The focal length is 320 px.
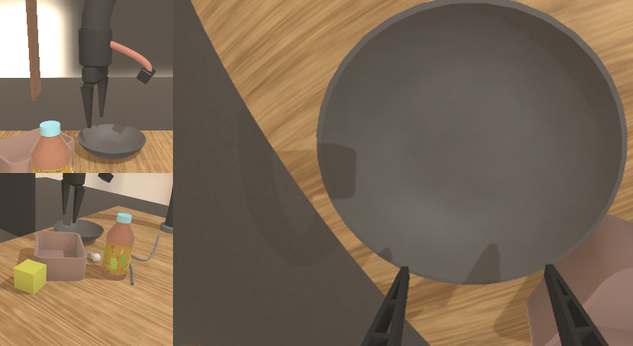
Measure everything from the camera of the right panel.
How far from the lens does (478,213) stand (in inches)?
7.60

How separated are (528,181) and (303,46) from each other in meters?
0.154

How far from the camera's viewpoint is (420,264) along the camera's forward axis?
0.187 meters

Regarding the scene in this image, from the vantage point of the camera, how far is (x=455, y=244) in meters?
0.192

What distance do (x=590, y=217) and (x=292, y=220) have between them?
120.6 cm

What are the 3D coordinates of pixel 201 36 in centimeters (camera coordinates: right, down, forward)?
(-74.1, -49.0, 94.0)

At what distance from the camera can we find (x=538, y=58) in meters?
0.138

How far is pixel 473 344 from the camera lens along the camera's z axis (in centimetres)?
26.5

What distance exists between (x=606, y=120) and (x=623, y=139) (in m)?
0.013

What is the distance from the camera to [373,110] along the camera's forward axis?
169 millimetres

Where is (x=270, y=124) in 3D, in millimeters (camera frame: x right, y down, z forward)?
(-88, -32, 200)

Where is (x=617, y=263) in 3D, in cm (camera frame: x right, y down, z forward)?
(11.6, 4.9, 14.2)

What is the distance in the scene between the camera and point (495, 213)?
0.623ft

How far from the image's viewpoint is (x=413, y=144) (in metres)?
0.183

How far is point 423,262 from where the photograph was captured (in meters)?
0.188
